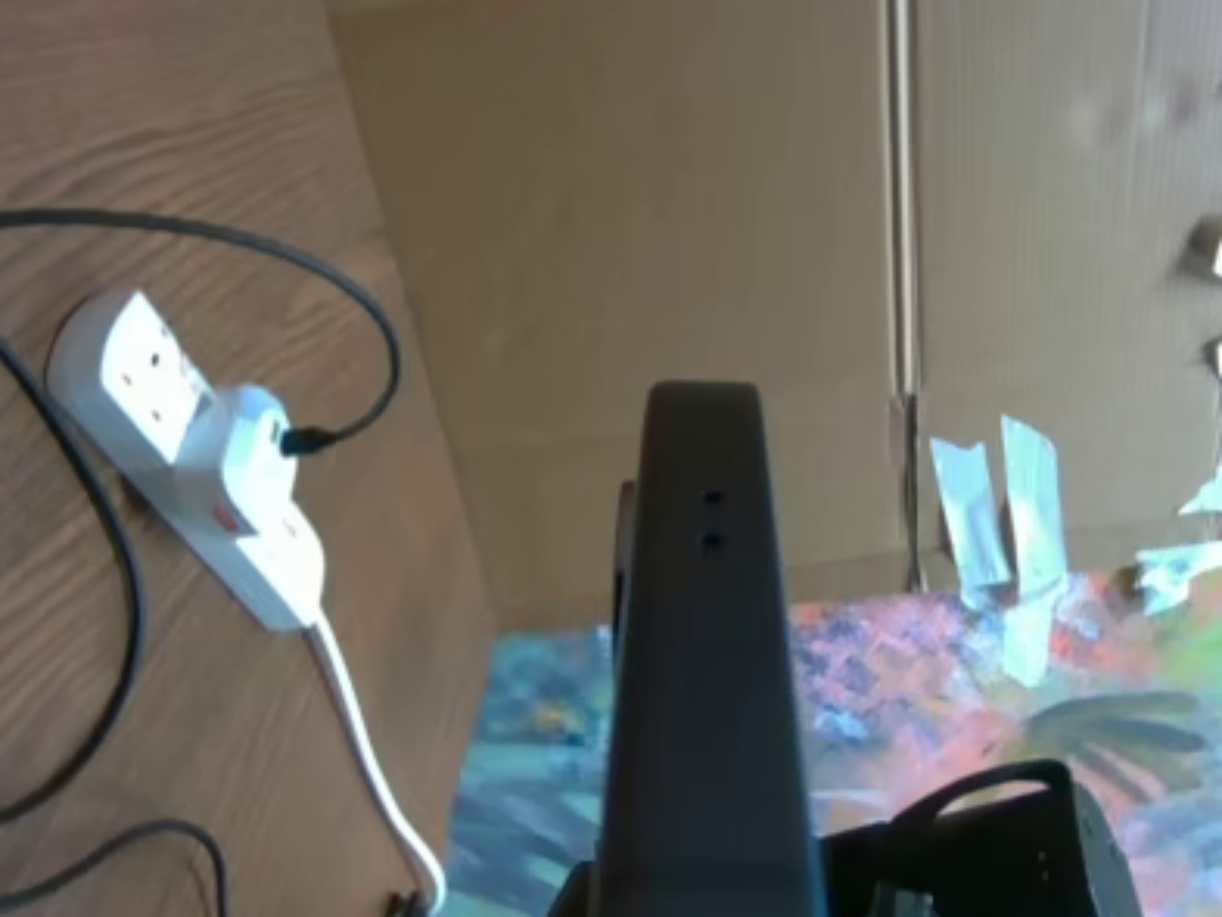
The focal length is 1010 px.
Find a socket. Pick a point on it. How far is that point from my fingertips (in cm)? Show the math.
Where the fingertips would meet: pixel (676, 912), depth ≈ 9.5 cm
Socket: pixel (181, 433), depth ≈ 45.2 cm
Forward = object depth - fingertip depth = 45.2 - 9.5 = 35.7 cm
Right of the fingertips ≈ -22.6 cm
Down from the fingertips ≈ -8.8 cm
Straight-line distance = sqrt(forward^2 + right^2 + down^2) = sqrt(35.7^2 + (-22.6)^2 + (-8.8)^2) = 43.2 cm
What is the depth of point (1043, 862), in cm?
24.1
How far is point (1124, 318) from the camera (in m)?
0.91
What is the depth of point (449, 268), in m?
0.88
